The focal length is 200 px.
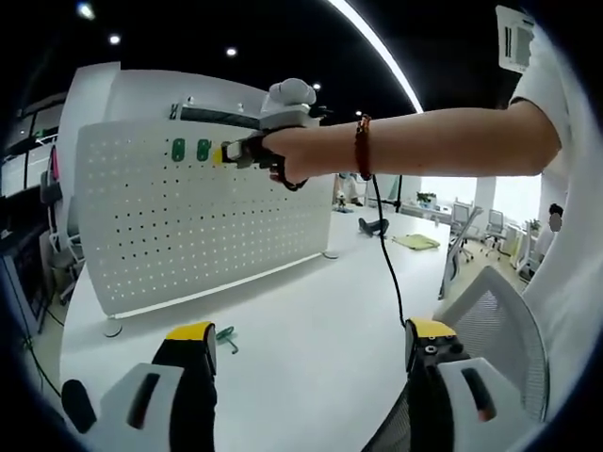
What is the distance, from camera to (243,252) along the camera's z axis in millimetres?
464

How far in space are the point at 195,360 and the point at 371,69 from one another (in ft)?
12.288

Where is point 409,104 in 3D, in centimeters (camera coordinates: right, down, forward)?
(229.3, -282.6, 334.0)

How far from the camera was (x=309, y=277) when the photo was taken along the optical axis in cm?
54.3

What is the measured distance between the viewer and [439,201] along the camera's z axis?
15.193 ft

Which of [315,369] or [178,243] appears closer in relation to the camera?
[315,369]

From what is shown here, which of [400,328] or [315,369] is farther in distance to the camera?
[400,328]

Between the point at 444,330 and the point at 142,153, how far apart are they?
0.436 meters

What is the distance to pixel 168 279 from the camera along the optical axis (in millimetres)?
328

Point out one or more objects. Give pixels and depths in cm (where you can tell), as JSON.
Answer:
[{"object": "black cable", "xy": [392, 273]}, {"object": "white table", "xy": [310, 301], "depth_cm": 42.9}, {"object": "plate", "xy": [188, 226], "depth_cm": 34.6}, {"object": "loose green hook", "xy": [225, 335], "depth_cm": 28.9}]

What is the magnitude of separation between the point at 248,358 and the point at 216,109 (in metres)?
2.411

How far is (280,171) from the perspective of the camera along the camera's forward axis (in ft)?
0.888

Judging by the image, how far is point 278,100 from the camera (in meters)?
0.220

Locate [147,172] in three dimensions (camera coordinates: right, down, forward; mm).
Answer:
(-279, -102, 257)

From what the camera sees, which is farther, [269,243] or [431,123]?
[269,243]

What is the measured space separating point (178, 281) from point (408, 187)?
18.490 feet

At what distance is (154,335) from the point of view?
24.2 cm

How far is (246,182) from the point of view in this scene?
423mm
